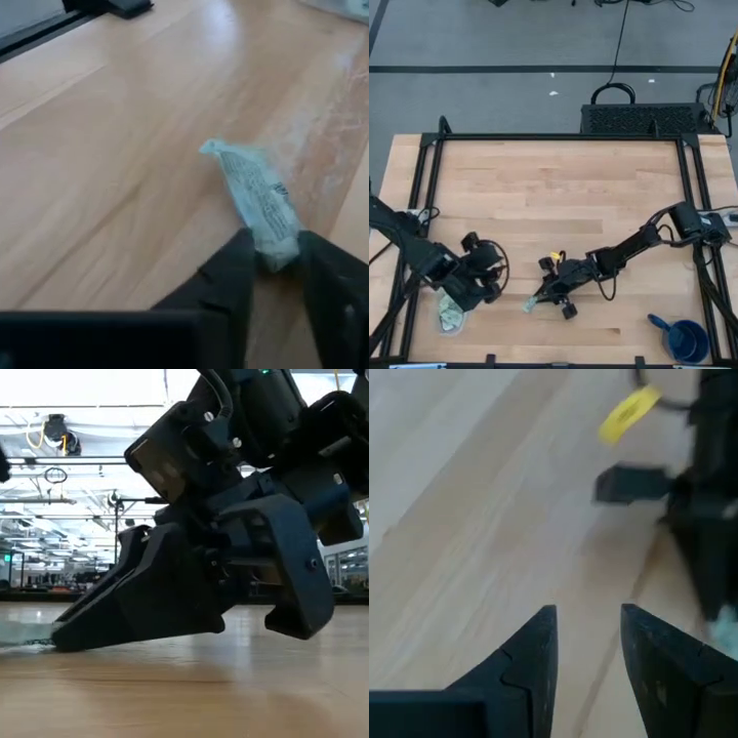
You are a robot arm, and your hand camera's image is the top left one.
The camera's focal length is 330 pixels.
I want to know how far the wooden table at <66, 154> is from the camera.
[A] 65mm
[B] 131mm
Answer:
[B]
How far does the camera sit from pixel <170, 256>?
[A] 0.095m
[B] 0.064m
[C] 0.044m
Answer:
[A]
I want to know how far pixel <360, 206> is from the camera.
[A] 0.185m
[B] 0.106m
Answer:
[B]
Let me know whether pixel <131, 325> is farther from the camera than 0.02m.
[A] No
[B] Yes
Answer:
[B]
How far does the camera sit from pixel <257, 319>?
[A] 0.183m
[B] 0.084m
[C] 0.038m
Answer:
[B]
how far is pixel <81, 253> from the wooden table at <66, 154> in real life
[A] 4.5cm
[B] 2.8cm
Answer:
[A]
